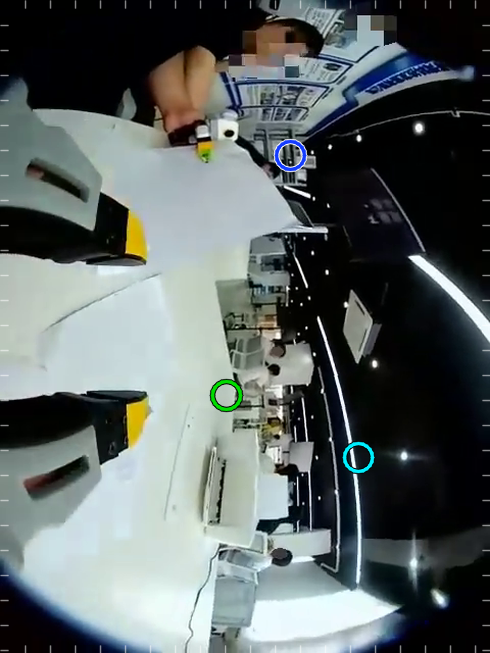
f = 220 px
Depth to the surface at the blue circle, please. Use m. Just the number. 3.64
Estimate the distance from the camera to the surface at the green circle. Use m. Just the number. 0.90
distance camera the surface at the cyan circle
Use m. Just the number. 3.18
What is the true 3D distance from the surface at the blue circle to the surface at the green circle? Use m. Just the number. 5.16
